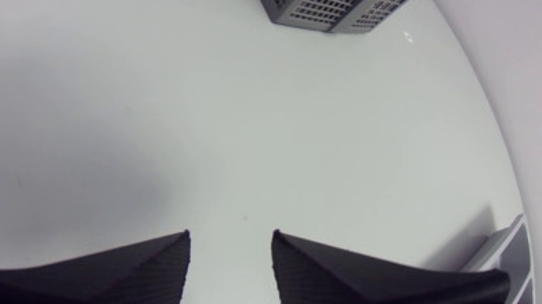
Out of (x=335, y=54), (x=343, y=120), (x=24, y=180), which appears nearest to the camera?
(x=24, y=180)

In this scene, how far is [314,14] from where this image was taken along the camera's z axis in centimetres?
26.5

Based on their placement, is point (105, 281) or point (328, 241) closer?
point (105, 281)

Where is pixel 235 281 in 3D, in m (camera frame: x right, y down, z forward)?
(-0.020, 0.077, 0.176)

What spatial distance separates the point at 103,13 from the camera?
0.189 meters

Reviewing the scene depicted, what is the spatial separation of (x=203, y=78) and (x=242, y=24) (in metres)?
0.072

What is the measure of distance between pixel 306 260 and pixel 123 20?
20.5cm

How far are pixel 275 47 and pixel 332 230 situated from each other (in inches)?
6.12

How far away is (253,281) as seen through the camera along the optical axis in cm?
18.1

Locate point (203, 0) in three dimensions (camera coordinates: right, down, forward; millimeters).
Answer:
(-54, -128, 239)

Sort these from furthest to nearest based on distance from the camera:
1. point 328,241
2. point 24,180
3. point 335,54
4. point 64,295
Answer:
point 335,54 > point 328,241 > point 24,180 > point 64,295

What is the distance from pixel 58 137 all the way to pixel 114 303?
0.475 feet

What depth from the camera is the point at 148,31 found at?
203mm

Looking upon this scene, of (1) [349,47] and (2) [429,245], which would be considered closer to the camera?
(2) [429,245]

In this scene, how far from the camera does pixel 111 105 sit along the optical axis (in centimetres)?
17.3

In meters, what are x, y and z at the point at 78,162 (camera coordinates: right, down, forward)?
(-0.107, 0.006, 0.152)

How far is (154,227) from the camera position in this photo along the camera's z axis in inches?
6.43

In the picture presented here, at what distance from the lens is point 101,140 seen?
16.4cm

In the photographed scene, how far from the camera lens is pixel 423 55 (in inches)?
16.49

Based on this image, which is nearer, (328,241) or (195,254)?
(195,254)

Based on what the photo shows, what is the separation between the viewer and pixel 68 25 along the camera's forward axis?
0.173 meters

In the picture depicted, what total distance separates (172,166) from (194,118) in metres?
0.037

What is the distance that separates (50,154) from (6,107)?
4.5cm
